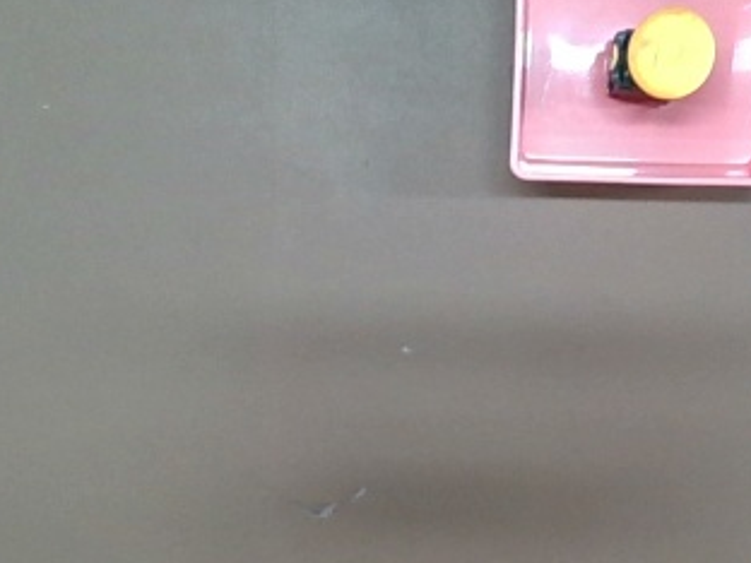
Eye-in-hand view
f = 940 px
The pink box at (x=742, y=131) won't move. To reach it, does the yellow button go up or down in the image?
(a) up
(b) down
b

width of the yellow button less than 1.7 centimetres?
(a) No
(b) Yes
a

